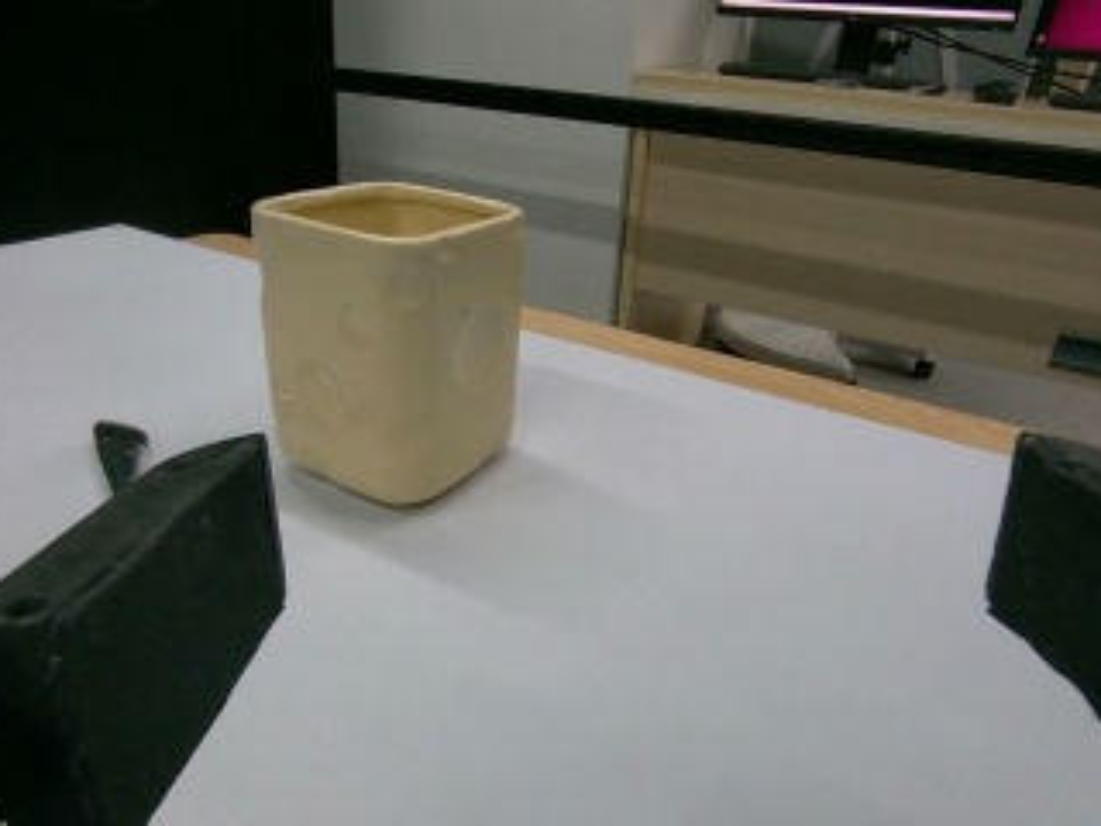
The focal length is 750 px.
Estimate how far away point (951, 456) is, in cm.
36.9
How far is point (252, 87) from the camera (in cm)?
139.9
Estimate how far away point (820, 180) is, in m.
1.336
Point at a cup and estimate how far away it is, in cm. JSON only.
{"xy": [390, 335], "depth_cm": 25.3}
